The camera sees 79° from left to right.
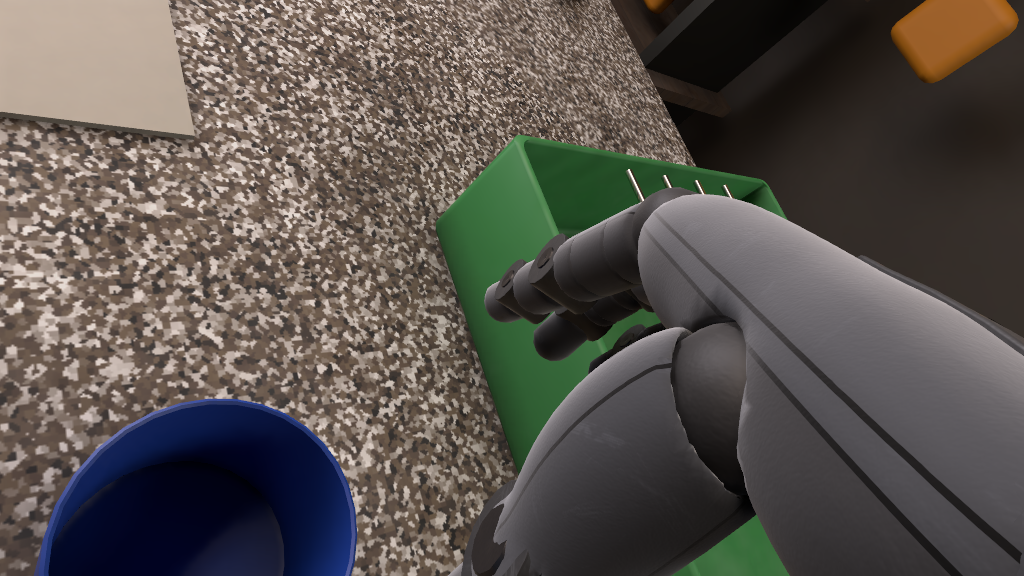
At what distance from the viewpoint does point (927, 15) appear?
1.142 metres

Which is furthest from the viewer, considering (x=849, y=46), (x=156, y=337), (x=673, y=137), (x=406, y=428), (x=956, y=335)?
(x=849, y=46)

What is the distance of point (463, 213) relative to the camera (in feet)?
1.730

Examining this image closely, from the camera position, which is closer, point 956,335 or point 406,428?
point 956,335

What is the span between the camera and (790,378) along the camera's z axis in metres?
0.071

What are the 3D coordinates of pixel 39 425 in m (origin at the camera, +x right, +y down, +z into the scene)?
(-0.247, 0.072, 0.323)

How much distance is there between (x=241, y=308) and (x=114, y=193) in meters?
0.109

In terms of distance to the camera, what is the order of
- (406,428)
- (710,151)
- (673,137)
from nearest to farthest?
(406,428)
(673,137)
(710,151)

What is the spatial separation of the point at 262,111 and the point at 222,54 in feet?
0.195

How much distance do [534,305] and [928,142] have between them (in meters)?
1.555

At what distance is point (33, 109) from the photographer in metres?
0.393

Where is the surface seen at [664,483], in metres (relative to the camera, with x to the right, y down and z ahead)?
(0.021, 0.026, 0.083)

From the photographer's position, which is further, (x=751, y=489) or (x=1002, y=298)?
(x=1002, y=298)

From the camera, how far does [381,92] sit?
610mm

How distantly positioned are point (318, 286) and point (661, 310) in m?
0.390

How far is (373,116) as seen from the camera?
23.10 inches

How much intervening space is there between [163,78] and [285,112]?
0.093 m

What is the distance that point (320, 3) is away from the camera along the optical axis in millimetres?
618

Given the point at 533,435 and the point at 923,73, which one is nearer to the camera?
the point at 533,435

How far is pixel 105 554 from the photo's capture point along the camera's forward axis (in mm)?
311

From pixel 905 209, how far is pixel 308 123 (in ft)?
4.609

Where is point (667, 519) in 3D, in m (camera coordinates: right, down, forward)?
(0.021, 0.032, 0.085)

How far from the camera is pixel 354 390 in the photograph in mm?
440
